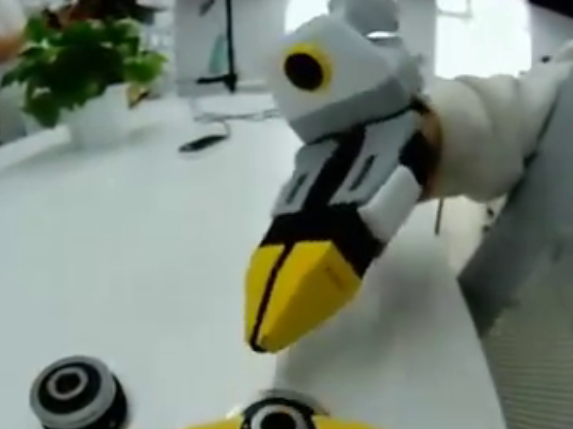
Along the optical axis, point (97, 102) is offset behind point (205, 156) by 3.7 in.
Relative to the camera, point (494, 11) is deeper than point (399, 315) by 160.1 in.
The distance from point (399, 315) to point (374, 386) is 2.4 in.
From the lens, point (518, 170) is about 8.6 in away.
The depth at point (374, 386) is 6.2 in.
The image puts point (128, 428) at a depth of 5.1 in.
A string stretched from point (494, 11) to point (97, 102) would measure 227.5 in.
